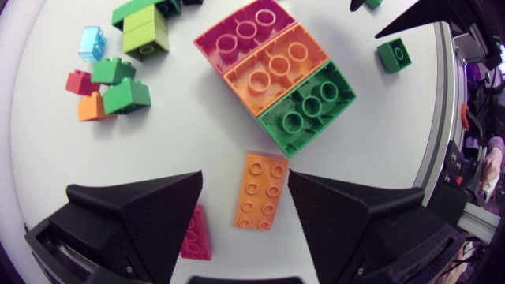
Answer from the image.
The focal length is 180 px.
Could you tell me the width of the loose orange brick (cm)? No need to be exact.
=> ~3 centimetres
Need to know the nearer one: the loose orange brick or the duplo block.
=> the duplo block
